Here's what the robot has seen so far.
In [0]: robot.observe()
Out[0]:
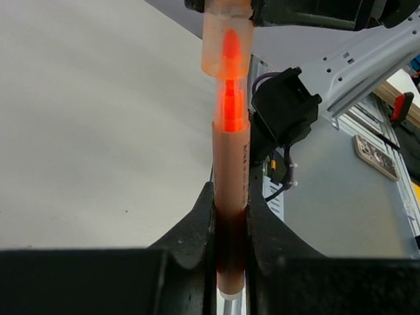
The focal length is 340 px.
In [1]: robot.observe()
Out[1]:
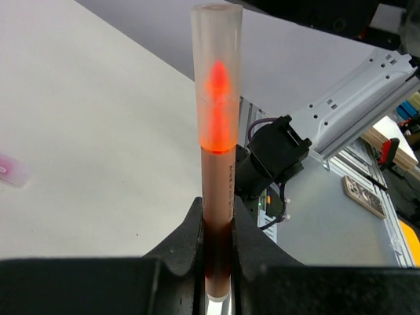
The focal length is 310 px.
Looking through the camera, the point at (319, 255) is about 56.4 cm away.
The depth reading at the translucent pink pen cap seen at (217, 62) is 7.8 cm.
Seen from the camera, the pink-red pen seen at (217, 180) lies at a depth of 9.9 cm.
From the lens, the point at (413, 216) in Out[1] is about 325.4 cm away.
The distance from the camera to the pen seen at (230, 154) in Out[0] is 10.0 cm.
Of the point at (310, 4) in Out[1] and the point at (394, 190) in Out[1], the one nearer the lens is the point at (310, 4) in Out[1].
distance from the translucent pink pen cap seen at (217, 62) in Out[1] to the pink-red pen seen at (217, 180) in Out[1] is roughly 3.8 cm
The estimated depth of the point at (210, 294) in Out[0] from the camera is 9.5 cm.
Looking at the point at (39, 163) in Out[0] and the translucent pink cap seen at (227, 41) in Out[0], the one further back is the point at (39, 163) in Out[0].
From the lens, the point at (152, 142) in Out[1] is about 50.6 cm away.
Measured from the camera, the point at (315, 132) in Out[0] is 72.8 cm away.
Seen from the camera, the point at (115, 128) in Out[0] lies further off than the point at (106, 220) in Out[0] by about 7.3 cm.
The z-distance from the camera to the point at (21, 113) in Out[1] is 40.4 cm.
